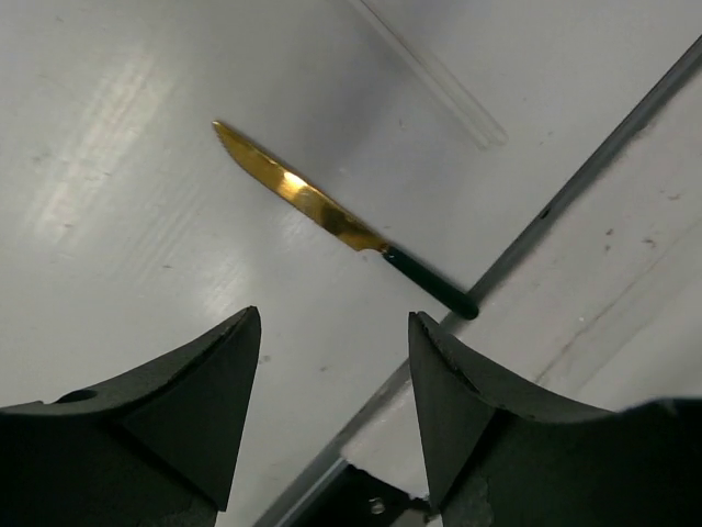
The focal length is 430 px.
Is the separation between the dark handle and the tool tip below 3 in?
no

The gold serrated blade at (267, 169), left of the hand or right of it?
It's left for the gold serrated blade.

